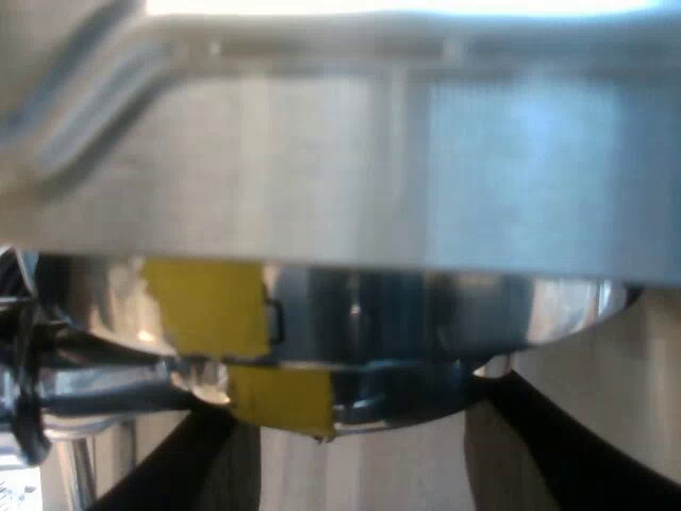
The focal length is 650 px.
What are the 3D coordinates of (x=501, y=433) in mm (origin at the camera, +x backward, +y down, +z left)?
(-98, 25, -23)

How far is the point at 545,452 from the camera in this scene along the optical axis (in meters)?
0.085

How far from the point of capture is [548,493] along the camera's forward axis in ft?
0.263

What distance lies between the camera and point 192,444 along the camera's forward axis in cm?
9.2

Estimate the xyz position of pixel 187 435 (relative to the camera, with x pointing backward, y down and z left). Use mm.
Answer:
(-94, 24, 23)

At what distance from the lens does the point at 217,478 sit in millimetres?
90

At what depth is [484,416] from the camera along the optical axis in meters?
0.106

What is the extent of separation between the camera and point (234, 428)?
0.321 feet

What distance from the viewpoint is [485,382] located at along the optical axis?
0.105m

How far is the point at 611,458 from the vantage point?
8.1 cm

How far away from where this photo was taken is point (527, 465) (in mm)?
87

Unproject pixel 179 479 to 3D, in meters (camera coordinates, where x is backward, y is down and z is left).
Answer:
(-0.083, 0.027, 0.022)

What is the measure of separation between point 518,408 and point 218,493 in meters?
0.045
